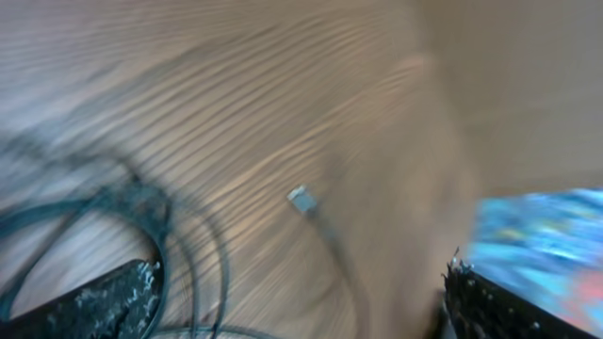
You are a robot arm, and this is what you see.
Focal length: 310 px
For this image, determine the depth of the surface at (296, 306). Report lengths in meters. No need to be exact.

Close to 0.30 meters.

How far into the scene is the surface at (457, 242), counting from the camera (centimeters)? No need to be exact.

About 63 centimeters.

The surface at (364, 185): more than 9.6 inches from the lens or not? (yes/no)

Yes

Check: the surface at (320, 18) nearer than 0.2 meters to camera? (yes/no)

No

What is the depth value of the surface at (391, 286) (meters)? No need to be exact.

0.42 meters from the camera.

